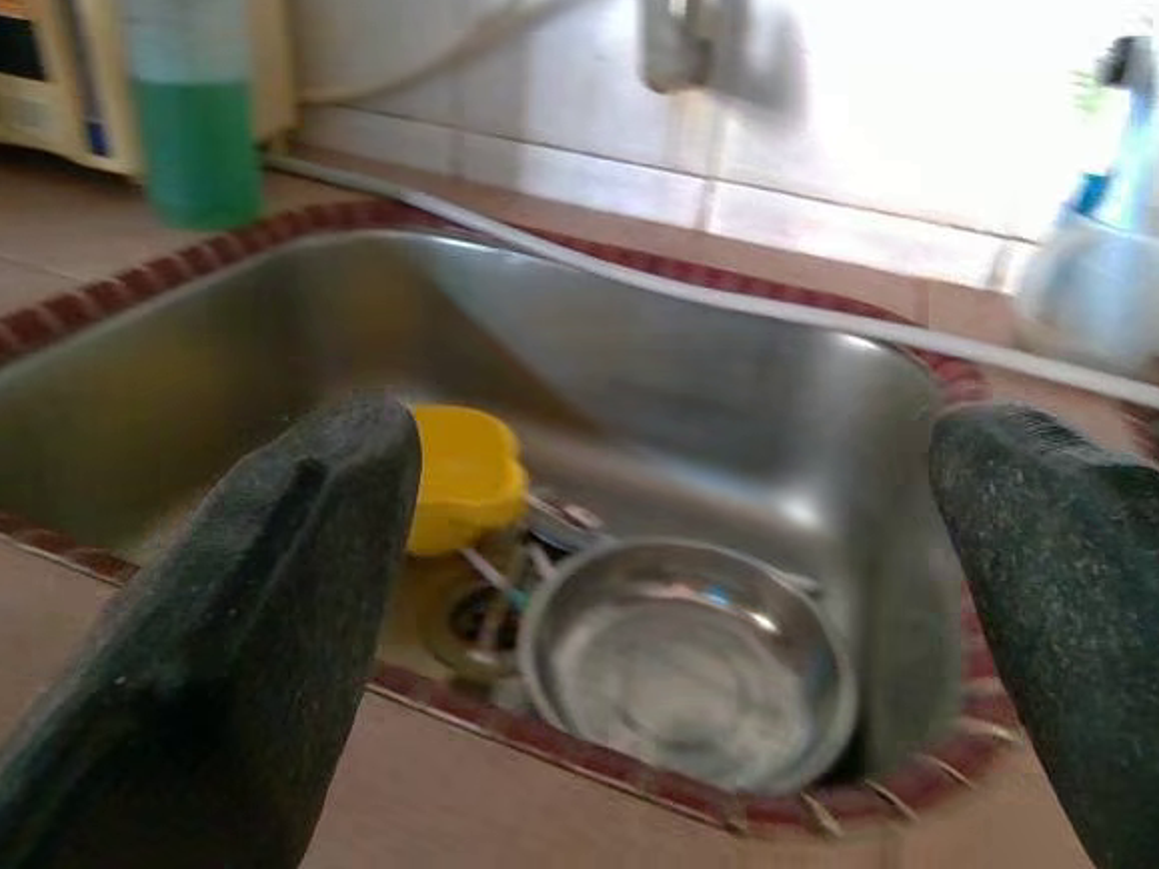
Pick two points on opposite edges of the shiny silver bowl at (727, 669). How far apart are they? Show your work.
Real size ≈ 16.6 cm
Opposite edges: (530, 604), (855, 712)
Size in pixels = sqrt((855 - 530)^2 + (712 - 604)^2) = 342 px
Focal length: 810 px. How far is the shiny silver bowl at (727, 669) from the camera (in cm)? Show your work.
Distance from the camera = focal length * real size / size in pixels = 810 * 16.6 / 342 = 39.3 cm
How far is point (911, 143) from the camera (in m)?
0.486
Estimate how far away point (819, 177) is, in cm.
51.1
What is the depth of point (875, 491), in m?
0.432
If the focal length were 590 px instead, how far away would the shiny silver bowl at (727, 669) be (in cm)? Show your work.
Distance from the camera = focal length * real size / size in pixels = 590 * 16.6 / 342 = 28.6 cm
